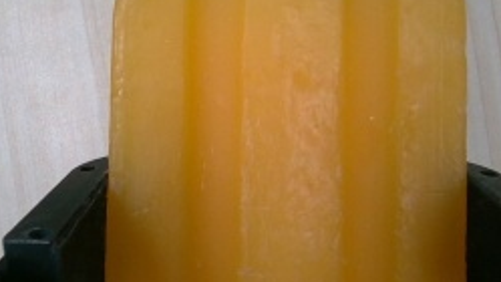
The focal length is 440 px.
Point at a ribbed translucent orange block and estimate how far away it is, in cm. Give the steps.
Location: (286, 206)
Endpoints: (112, 170), (464, 173)
Size in pixels = sqrt((464 - 112)^2 + (173 - 170)^2) = 352 px
Physical size ≈ 6.3 cm
Distance from the camera = focal length * physical size / size in pixels = 440 * 6.3 / 352 = 7.9 cm
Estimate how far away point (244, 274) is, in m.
0.077
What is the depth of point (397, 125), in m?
0.077
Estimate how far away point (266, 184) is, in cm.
7.7
